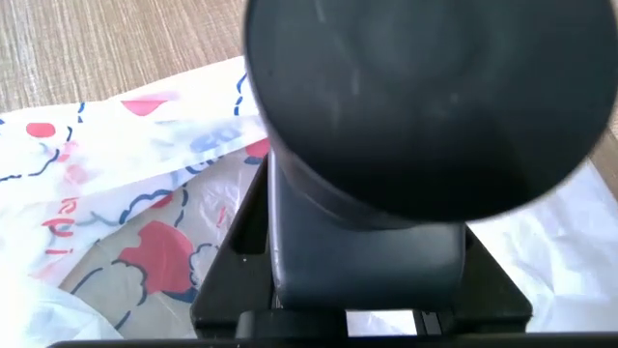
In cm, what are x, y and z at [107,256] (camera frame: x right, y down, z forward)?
(-11.6, 4.9, 18.4)

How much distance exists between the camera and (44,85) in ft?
0.691

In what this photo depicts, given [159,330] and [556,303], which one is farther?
[159,330]

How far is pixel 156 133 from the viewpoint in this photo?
6.51 inches

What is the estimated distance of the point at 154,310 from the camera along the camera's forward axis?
176mm

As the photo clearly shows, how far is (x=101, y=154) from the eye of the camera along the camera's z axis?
0.168m

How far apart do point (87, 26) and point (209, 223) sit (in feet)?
0.563

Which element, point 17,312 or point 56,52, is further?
point 56,52

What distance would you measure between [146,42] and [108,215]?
0.126 m

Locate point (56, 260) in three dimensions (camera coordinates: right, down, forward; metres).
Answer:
(-0.139, 0.049, 0.175)

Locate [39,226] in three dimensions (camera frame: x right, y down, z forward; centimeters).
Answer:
(-14.4, 2.9, 16.9)

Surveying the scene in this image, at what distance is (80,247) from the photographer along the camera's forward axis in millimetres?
180

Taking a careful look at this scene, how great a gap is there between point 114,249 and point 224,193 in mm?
71

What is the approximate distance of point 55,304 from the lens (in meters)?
0.166

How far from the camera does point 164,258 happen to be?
185 millimetres

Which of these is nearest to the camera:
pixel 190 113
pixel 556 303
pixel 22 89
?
pixel 556 303

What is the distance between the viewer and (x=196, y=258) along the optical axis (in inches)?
7.23

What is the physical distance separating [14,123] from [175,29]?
0.396 feet

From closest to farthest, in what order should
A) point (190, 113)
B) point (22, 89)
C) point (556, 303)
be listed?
point (556, 303)
point (190, 113)
point (22, 89)

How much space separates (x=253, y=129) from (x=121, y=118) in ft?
0.216

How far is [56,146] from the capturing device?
161mm

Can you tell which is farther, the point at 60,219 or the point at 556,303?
the point at 60,219

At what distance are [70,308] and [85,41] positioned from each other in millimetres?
177
